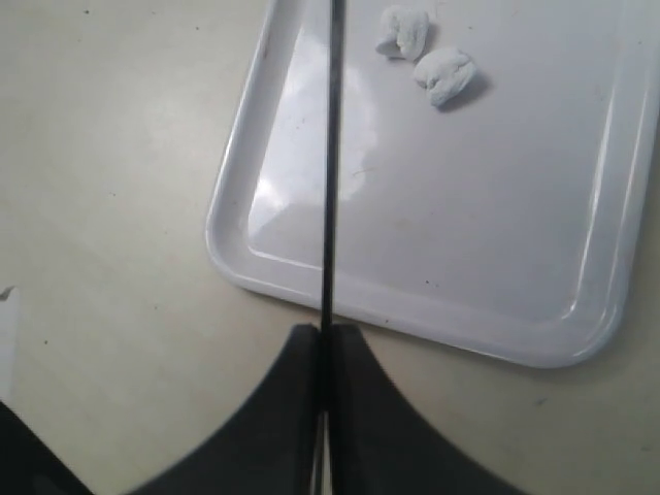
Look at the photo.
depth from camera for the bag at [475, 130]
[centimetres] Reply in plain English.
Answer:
This photo doesn't show any bag.
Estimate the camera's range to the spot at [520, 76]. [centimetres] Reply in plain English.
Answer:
Close to 23.3 cm.
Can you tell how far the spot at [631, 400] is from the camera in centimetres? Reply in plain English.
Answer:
The depth is 19.7 cm.
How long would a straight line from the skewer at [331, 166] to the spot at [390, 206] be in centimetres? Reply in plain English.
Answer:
Close to 3.7 cm.
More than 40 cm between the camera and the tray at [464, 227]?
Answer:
No.
